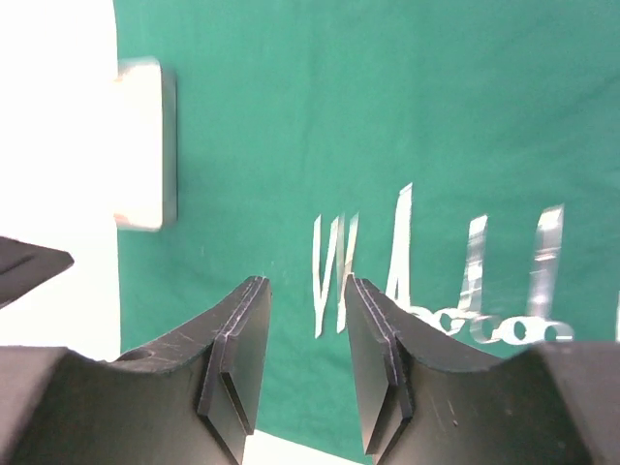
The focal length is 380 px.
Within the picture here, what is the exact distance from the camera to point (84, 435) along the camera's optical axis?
0.035 metres

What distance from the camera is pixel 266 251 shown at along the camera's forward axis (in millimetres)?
459

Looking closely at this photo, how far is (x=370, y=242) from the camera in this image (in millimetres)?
413

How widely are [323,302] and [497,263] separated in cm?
18.8

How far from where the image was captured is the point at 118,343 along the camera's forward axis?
1.859ft

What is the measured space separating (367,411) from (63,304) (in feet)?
2.143

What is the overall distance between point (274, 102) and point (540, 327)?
0.362 metres

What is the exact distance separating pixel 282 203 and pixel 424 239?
0.164m

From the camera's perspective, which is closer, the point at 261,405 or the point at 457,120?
the point at 457,120

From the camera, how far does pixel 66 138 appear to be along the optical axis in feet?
1.849

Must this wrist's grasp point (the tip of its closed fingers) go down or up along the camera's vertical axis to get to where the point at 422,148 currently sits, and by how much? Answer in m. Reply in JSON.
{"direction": "up", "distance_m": 0.102}

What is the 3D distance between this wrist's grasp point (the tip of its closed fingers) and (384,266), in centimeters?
27.5

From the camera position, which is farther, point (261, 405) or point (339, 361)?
point (261, 405)

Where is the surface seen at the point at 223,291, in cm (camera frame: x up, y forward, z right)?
(-7.7, 48.9, -10.9)

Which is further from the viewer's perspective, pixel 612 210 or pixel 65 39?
pixel 65 39

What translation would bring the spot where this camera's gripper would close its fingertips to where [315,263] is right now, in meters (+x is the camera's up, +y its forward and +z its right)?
(-0.018, 0.289, 0.011)

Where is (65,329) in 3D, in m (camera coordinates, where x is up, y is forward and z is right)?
(-0.160, 0.610, -0.392)

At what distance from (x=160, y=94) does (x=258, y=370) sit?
0.450 meters

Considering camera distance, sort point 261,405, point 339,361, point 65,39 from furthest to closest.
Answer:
1. point 65,39
2. point 261,405
3. point 339,361

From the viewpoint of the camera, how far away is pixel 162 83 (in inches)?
18.57

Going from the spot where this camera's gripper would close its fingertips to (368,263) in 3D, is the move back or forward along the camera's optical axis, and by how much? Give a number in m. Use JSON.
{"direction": "forward", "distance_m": 0.267}

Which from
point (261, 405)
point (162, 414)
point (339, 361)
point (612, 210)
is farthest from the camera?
point (261, 405)

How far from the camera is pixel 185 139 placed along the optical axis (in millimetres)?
487

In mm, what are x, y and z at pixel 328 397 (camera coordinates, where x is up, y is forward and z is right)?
(-197, 449, 25)

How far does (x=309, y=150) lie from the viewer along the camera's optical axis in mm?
428

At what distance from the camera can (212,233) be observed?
48.5cm

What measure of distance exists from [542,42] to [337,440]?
468 millimetres
